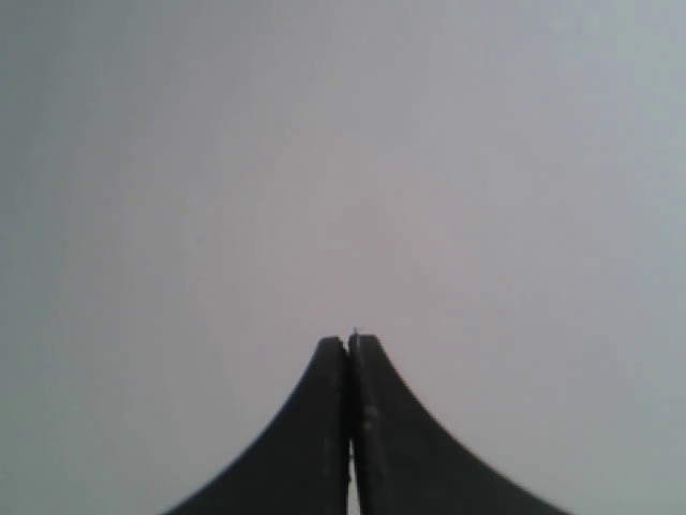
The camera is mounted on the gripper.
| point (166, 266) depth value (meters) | 0.394 |
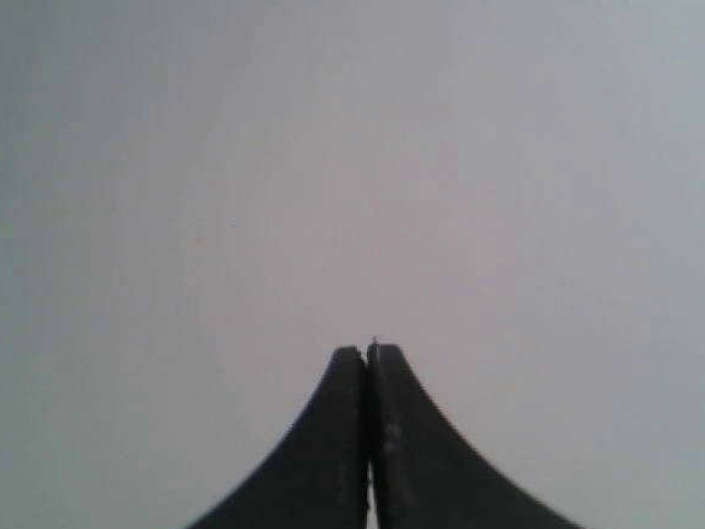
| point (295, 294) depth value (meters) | 0.384 |
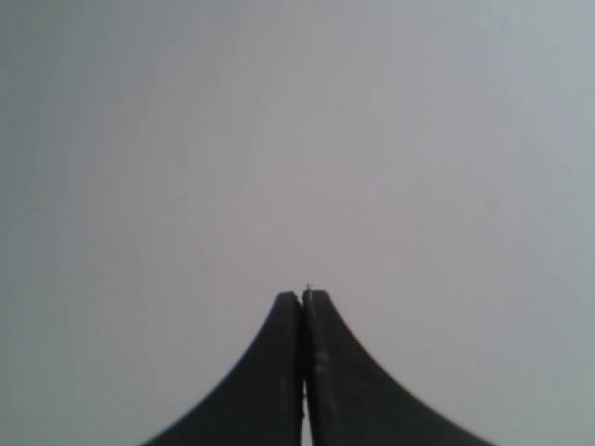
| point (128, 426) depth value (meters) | 0.397 |
